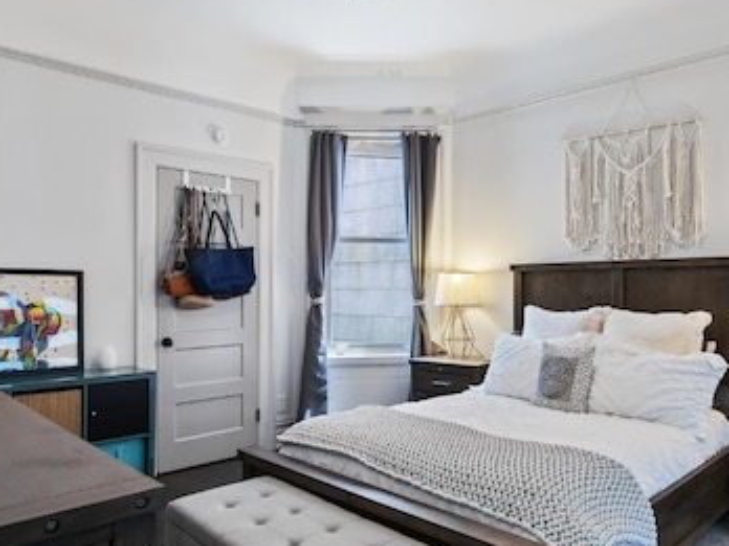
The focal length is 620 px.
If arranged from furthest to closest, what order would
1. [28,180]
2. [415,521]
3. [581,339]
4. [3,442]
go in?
[28,180]
[581,339]
[415,521]
[3,442]

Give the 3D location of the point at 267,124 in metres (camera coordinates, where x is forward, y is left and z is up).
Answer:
(5.02, 0.73, 1.16)

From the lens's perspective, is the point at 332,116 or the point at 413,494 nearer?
the point at 413,494

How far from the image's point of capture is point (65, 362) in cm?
406

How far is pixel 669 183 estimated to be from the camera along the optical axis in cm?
370

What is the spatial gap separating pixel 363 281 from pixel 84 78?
7.85 feet

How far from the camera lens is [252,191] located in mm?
4921

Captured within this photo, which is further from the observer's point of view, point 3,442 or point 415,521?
point 415,521

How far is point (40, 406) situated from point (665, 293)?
3693 millimetres

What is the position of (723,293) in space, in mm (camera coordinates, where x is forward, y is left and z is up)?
(3402, -2125, -125)

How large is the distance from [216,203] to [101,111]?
3.06 feet

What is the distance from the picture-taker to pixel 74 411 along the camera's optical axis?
3.79m

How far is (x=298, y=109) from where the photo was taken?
517 cm

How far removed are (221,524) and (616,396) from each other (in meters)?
1.92

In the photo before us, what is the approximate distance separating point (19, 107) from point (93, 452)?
3321 mm

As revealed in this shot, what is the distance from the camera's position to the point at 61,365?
4.04 metres

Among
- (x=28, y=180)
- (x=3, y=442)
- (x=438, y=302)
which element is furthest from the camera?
(x=438, y=302)

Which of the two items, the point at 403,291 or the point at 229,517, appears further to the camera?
the point at 403,291

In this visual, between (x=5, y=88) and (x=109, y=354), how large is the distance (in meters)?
1.68

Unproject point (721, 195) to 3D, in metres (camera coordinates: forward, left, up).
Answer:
(3.50, -2.16, 0.47)

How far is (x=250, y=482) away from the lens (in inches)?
102

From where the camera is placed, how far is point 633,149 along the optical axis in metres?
3.90

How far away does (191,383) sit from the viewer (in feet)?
15.1
